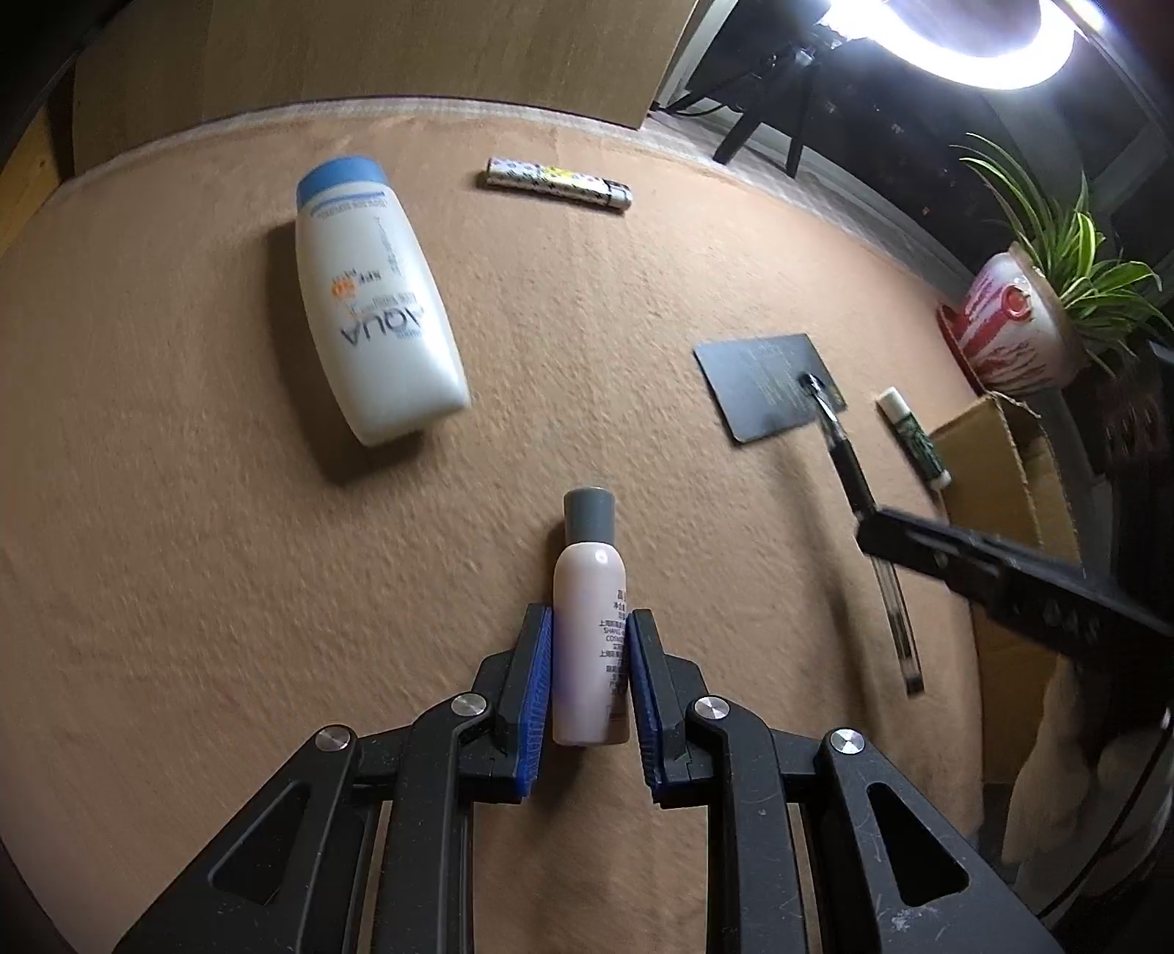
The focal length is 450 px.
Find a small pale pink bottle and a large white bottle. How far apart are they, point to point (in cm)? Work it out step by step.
Small pale pink bottle: at (591, 646), depth ≈ 11.0 cm
Large white bottle: at (378, 309), depth ≈ 12.0 cm
Offset in the image plane ≈ 11.6 cm
Depth offset = 12.0 - 11.0 = 1.0 cm
Distance = √(offset in the image plane² + depth offset²) = √(11.6² + 1.0²) = 11.6 cm
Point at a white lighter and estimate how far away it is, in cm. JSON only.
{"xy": [558, 184], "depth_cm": 19.8}
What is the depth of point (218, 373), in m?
0.117
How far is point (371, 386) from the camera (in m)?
0.116
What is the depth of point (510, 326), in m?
0.163
